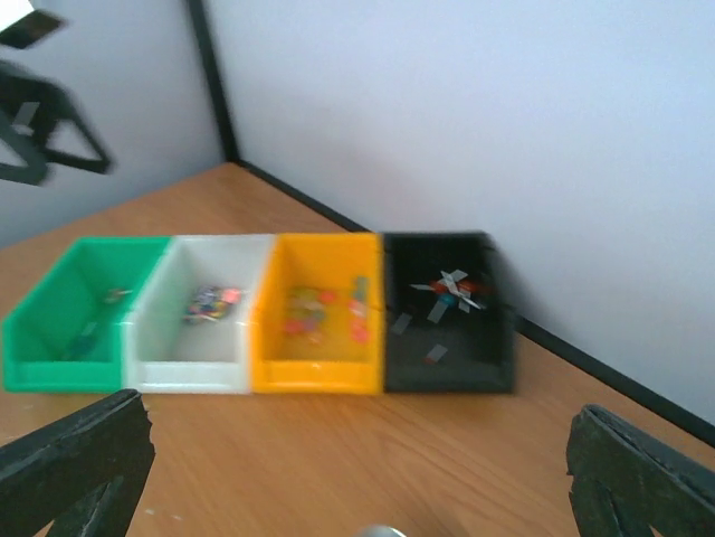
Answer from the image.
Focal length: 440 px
The spot at <666, 228> has a depth from the camera of 0.352 m.
Along the camera's viewing axis, the spot at <181, 397> is 0.435 m out.
From the look of it, the spot at <498, 115> is 0.416 m from the camera.
The estimated depth of the spot at <108, 273> from the camera is 0.537 m.
